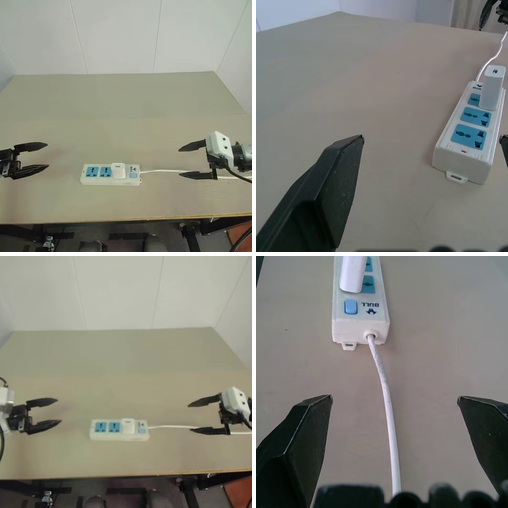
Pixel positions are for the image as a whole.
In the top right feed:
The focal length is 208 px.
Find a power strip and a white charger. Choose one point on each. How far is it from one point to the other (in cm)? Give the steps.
Power strip: pixel (470, 131), depth ~ 22.4 cm
White charger: pixel (493, 89), depth ~ 24.4 cm
Difference across the image ~ 5.9 cm
Depth difference = 24.4 - 22.4 = 2.0 cm
Total distance = sqrt(difference across the image**2 + depth difference**2) = sqrt(5.9**2 + 2.0**2) = 6.2 cm
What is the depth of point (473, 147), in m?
0.207
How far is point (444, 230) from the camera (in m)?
0.177
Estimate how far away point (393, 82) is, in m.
0.391
